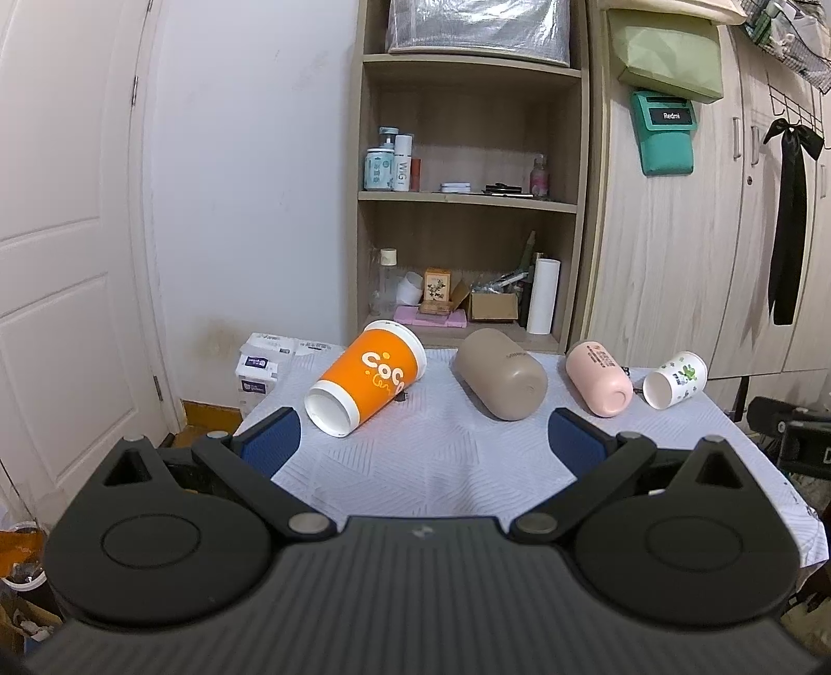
> If the pink cup at column 600, row 378 were moved halfway toward the orange cup at column 366, row 382, would it then be right of the orange cup at column 366, row 382 in the camera's view? Return JSON.
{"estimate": "yes"}
> Reading this image like a line of English text, which would you reach first, the brown cup at column 501, row 379 or the orange cup at column 366, row 382? Return JSON.
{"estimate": "the orange cup"}
> If a laser dot intended for the white cup at column 675, row 379 fell on the brown cup at column 501, row 379, would the dot be off to the right or left of where it should be? Return JSON.
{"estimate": "left"}
> Which thirds line could the pink cup at column 600, row 378 reach without crossing the centre of the frame: right or left? Return JSON.
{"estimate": "right"}
> In a vertically flipped version of this photo, is the white cup at column 675, row 379 on the right or left? Return JSON.
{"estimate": "right"}
